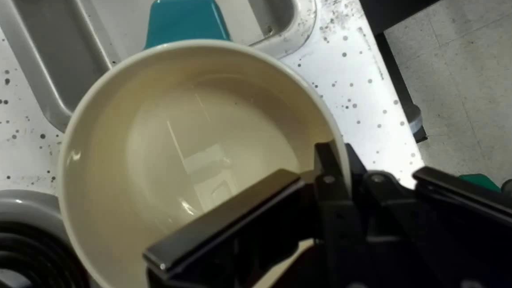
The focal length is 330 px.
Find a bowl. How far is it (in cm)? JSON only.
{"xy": [199, 118], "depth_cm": 17.3}
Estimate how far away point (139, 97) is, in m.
0.160
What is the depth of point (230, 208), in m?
0.102
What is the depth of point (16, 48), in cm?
20.4
